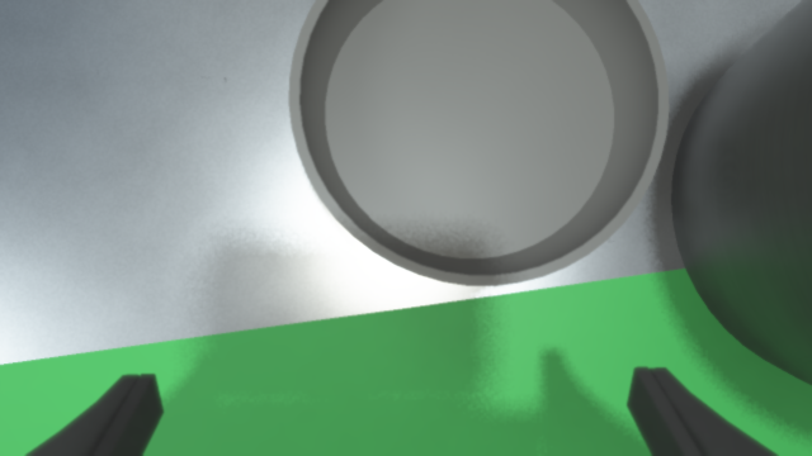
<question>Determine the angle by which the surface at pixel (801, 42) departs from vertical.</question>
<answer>3°.</answer>
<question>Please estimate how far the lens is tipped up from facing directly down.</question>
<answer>5°.</answer>
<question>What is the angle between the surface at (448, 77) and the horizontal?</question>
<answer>0°.</answer>
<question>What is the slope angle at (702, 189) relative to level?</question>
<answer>82°.</answer>
